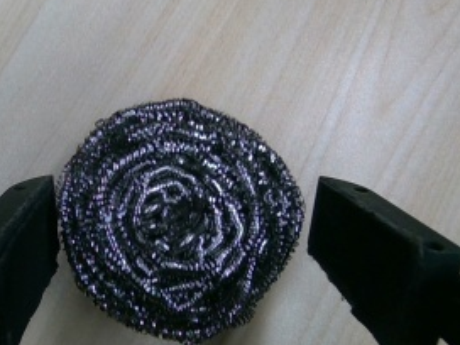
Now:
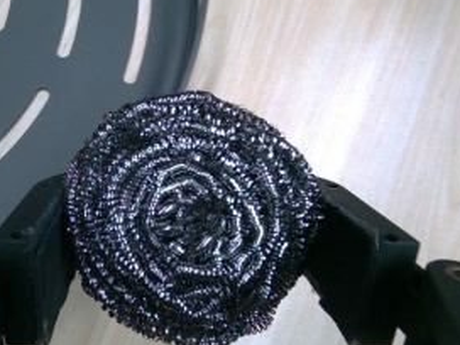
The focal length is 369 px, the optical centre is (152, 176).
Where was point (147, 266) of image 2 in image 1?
moved
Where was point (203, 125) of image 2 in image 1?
moved
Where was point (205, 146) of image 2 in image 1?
moved
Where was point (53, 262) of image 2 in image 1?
on the gripper
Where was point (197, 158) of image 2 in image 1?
moved
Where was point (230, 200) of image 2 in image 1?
moved
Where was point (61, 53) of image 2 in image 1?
out of view
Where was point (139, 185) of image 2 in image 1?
moved
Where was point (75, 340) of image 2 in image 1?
out of view
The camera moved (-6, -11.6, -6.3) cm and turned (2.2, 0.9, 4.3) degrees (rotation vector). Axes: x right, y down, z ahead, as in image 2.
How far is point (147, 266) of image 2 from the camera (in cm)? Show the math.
In image 1: it moved, so can't triangulate
Depth: about 7.8 cm
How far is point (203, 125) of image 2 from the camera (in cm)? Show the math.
In image 1: it moved, so can't triangulate
Depth: about 7.9 cm
